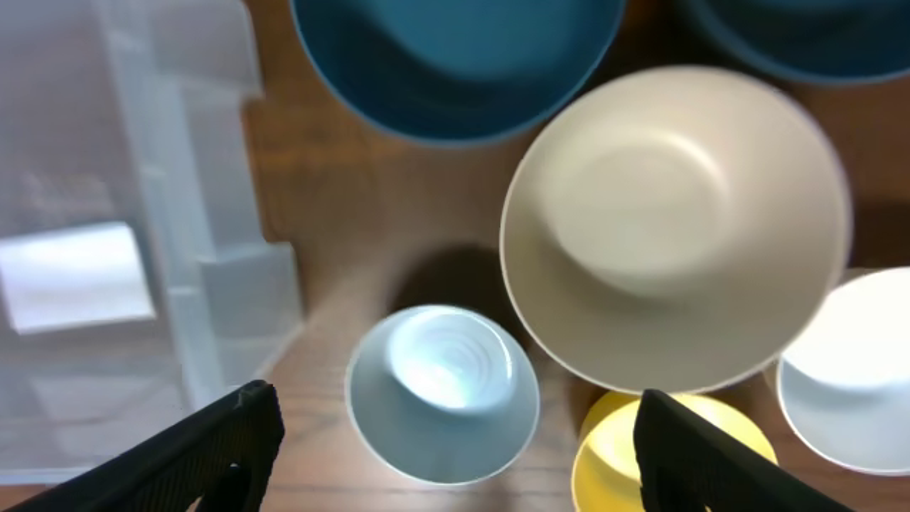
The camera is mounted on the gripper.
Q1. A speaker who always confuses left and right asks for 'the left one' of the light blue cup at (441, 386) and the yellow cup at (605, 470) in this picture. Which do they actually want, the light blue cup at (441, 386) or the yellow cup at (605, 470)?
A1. the yellow cup

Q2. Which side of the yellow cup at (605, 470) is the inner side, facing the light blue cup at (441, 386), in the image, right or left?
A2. left

